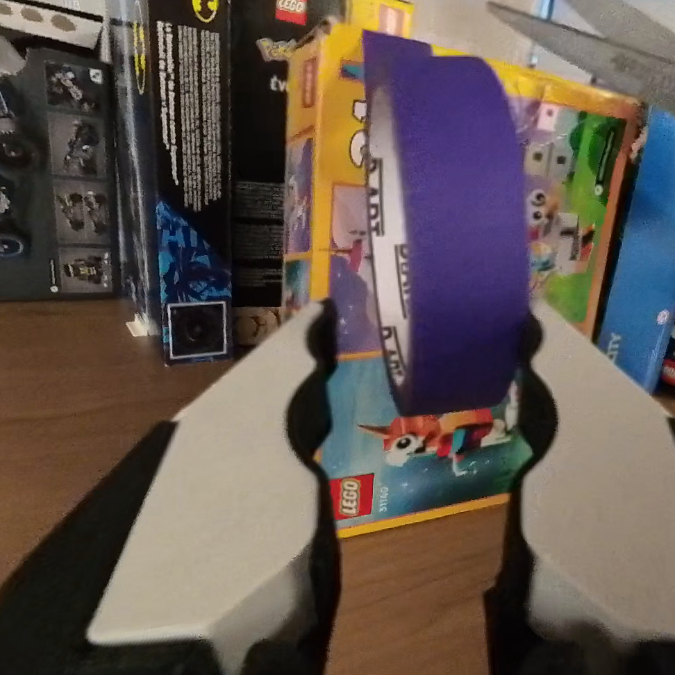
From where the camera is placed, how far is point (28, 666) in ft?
0.215

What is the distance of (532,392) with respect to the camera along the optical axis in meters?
0.097

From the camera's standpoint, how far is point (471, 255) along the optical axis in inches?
4.35

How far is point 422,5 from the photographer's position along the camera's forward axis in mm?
718

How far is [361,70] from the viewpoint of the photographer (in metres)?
0.185

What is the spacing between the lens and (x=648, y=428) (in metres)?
0.082

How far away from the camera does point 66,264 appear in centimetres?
51.4

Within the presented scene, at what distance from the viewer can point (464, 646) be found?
189mm

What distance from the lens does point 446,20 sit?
2.408 feet
